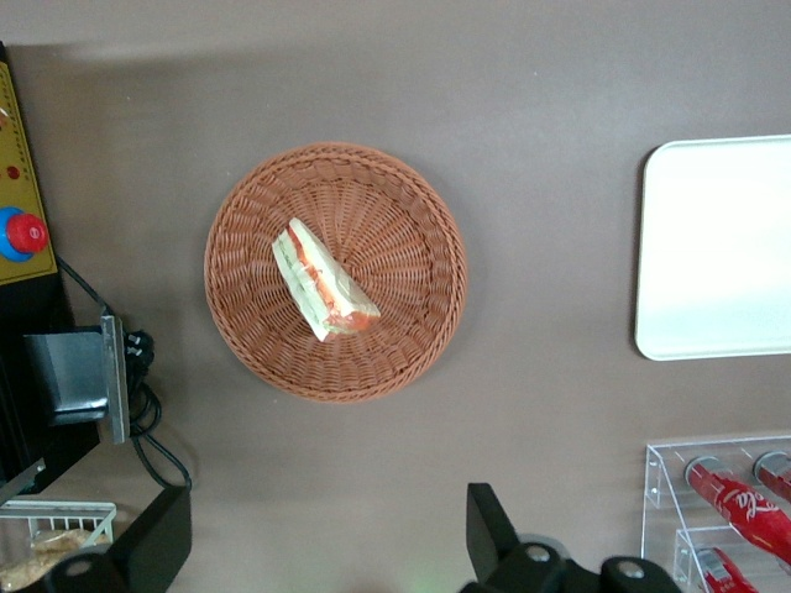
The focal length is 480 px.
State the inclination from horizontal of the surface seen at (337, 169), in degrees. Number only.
59
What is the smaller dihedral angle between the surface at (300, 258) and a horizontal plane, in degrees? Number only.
46
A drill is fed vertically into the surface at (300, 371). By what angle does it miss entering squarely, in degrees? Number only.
54
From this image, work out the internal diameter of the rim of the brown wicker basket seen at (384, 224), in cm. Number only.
27.4
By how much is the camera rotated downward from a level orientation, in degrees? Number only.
78
